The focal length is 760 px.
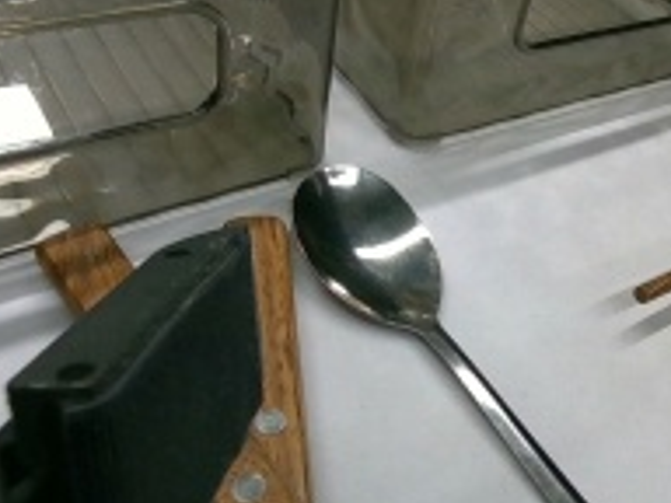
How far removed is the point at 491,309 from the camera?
0.198 m

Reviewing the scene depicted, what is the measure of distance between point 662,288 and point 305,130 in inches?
4.27

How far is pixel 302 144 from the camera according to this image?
0.220 metres

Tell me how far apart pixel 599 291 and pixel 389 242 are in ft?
0.199

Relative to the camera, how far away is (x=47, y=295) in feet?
0.637

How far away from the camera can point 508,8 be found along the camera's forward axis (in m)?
0.214

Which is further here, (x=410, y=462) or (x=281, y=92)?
(x=281, y=92)

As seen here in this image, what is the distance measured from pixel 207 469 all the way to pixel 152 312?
19 mm

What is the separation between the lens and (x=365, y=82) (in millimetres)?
249

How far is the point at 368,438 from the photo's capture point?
171 mm

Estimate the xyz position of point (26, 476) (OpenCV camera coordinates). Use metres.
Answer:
(-0.024, 0.018, 0.069)

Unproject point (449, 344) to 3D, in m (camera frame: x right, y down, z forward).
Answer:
(0.029, 0.023, 0.189)

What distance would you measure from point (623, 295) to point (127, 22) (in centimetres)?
14.3

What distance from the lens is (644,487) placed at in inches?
6.45

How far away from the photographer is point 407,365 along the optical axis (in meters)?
0.185

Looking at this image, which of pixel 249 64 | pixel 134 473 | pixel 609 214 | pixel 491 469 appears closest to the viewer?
pixel 134 473

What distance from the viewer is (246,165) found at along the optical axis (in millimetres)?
214

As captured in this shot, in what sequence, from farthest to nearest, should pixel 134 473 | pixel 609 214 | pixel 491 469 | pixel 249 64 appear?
1. pixel 609 214
2. pixel 249 64
3. pixel 491 469
4. pixel 134 473

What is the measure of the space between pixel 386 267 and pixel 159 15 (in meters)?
0.079

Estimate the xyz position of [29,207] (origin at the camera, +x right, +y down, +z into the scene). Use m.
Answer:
(-0.068, -0.010, 0.190)

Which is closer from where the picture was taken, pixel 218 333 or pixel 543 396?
pixel 218 333

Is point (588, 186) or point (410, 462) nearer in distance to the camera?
point (410, 462)
